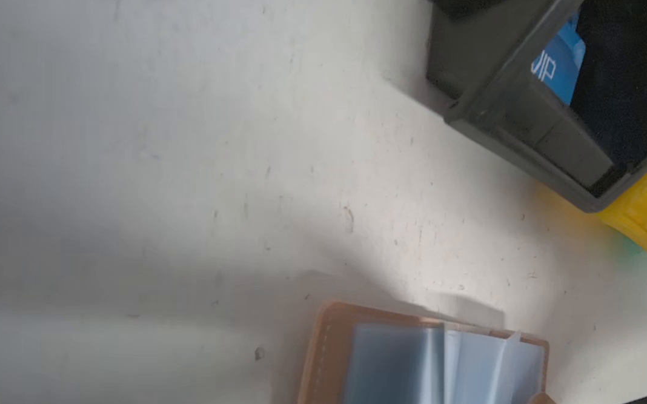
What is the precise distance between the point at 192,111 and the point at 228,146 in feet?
0.038

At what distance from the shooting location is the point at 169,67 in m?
0.118

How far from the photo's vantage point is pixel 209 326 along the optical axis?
0.380ft

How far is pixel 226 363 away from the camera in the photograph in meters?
0.117

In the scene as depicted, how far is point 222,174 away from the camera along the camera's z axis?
121 mm

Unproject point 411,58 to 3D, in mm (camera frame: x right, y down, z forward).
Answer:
(36, -53, 165)

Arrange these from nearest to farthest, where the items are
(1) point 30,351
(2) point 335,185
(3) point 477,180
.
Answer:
1. (1) point 30,351
2. (2) point 335,185
3. (3) point 477,180

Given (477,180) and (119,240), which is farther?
(477,180)

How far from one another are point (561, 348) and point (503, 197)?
0.108 metres

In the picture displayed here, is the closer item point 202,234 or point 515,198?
point 202,234

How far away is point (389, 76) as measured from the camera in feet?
0.518

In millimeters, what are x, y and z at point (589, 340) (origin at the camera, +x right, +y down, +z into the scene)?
(188, 92, 249)

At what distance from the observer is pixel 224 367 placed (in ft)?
0.382

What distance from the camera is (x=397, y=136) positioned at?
158mm

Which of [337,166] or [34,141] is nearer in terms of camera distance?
[34,141]

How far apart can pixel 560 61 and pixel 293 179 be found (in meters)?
0.152

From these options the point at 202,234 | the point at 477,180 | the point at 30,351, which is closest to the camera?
the point at 30,351

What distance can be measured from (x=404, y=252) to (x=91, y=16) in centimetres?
10.9

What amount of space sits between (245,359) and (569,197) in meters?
0.160

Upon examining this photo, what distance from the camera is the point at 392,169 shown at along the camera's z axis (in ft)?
0.510

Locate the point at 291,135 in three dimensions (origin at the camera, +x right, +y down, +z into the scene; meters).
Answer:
(-0.008, -0.018, 0.134)

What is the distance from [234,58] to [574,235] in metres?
0.230

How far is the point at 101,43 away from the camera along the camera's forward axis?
0.363ft
